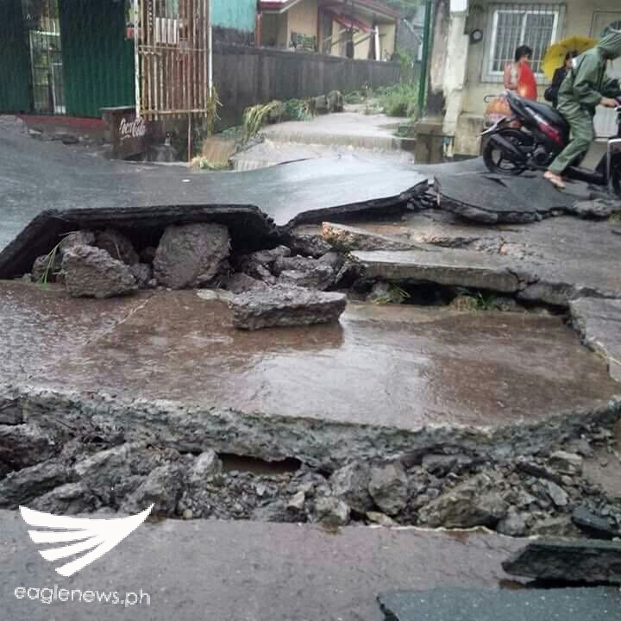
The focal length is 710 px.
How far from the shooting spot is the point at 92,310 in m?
3.76

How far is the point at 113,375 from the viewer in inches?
112

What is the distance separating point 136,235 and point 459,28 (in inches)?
309

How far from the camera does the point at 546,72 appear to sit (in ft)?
29.9

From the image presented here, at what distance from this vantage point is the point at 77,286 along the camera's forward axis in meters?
3.93

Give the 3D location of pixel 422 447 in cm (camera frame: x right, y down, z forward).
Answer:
(39, 47, 247)

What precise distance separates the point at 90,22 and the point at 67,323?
28.0 ft

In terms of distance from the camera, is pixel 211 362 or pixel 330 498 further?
pixel 211 362

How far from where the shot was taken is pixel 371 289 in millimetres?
4281

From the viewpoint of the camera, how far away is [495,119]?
26.0 ft

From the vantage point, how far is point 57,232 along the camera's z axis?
14.0ft

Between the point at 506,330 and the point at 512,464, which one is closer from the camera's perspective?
the point at 512,464

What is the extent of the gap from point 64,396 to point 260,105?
38.3 ft

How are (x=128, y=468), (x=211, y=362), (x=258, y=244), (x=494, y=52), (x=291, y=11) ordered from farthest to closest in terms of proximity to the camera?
(x=291, y=11) > (x=494, y=52) > (x=258, y=244) > (x=211, y=362) > (x=128, y=468)

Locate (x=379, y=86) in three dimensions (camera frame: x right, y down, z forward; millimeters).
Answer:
(2312, -7454, 23750)

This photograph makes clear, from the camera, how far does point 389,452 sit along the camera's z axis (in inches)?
97.0

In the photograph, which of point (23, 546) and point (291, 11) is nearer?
point (23, 546)

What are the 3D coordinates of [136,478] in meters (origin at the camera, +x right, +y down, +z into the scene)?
(-0.57, 0.55, 2.33)

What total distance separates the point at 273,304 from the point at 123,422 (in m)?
1.09

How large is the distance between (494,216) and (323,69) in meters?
13.8

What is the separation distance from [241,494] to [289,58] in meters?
14.6

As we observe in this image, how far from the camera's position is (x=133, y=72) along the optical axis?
1052 cm

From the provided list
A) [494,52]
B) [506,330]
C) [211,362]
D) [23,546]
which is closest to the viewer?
[23,546]
